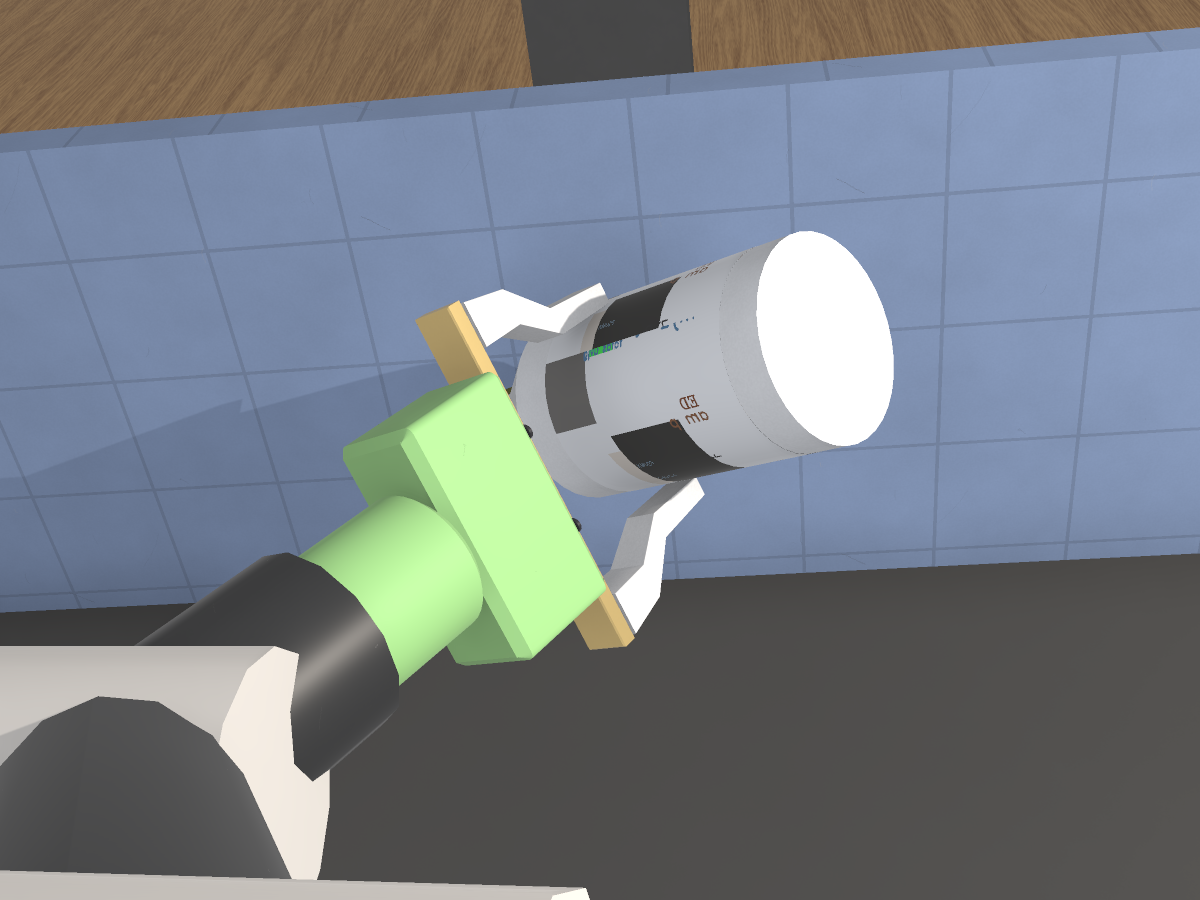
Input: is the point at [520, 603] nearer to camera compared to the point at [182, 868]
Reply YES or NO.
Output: NO.
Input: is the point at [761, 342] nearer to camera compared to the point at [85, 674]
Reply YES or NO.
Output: NO.
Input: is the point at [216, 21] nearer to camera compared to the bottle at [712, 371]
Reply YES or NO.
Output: NO.
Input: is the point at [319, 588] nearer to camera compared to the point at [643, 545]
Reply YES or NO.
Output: YES.
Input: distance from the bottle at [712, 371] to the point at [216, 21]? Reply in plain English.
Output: From the bottle at [712, 371] to the point at [216, 21] it is 3758 millimetres.
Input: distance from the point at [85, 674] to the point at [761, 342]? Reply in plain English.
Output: A straight line from the point at [85, 674] to the point at [761, 342] would be 208 millimetres long.
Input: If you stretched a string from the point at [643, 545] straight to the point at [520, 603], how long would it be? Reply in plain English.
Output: Measured in 3D, the distance from the point at [643, 545] to the point at [520, 603] is 71 millimetres.
